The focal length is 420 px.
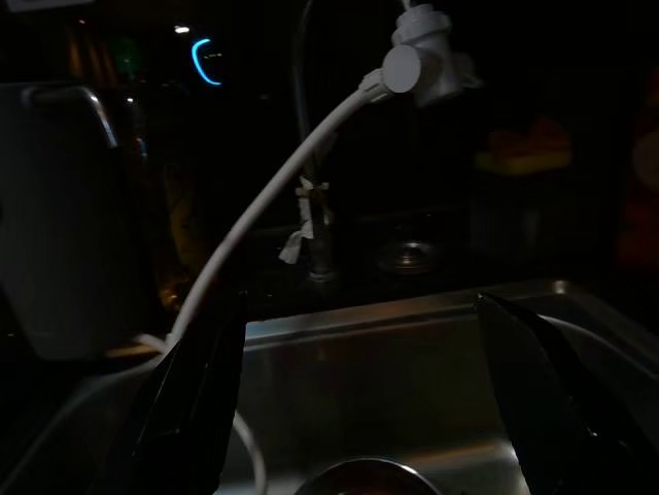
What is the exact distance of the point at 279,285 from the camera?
47.6cm

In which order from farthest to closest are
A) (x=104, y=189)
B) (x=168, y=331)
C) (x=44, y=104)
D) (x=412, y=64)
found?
1. (x=168, y=331)
2. (x=104, y=189)
3. (x=44, y=104)
4. (x=412, y=64)

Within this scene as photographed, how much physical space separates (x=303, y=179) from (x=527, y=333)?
0.372 meters

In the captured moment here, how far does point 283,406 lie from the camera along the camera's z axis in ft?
1.389

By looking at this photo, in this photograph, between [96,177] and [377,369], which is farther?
[377,369]

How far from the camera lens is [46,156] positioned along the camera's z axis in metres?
0.321

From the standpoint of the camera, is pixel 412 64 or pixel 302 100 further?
pixel 302 100

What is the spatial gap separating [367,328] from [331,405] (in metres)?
0.091

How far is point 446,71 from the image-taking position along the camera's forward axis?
0.283m

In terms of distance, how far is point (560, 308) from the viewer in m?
0.422

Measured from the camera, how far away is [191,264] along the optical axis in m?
0.431

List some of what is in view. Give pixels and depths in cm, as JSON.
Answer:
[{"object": "faucet", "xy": [301, 97], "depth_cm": 40.3}]

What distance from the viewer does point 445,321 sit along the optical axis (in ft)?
1.393

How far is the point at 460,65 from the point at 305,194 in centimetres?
20.0

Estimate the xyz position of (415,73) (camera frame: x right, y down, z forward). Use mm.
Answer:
(54, -106, 264)

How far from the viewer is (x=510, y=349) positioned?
90 millimetres

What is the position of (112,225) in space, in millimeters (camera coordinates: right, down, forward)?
(-197, -13, 372)

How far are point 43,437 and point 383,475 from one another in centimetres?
29.8
